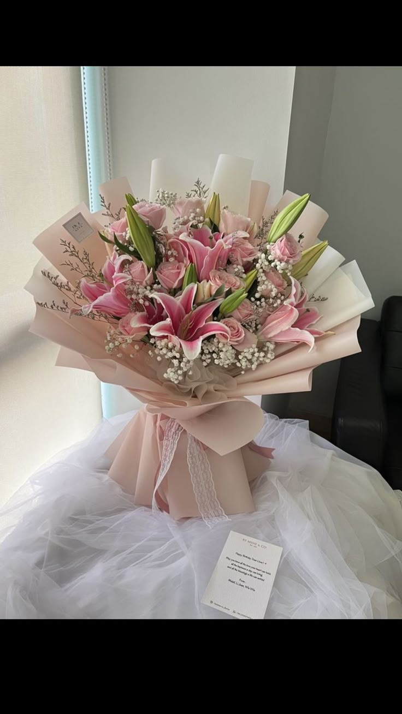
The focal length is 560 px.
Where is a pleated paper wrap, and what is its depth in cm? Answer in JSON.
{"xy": [175, 422], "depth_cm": 104.2}
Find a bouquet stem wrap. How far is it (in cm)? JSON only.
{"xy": [192, 458], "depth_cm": 103.3}
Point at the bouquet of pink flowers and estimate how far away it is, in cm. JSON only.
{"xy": [195, 324], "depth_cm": 92.4}
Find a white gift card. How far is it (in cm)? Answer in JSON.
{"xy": [243, 577], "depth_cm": 95.7}
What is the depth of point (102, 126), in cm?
134.5
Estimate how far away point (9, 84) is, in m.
1.098
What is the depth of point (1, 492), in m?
1.222
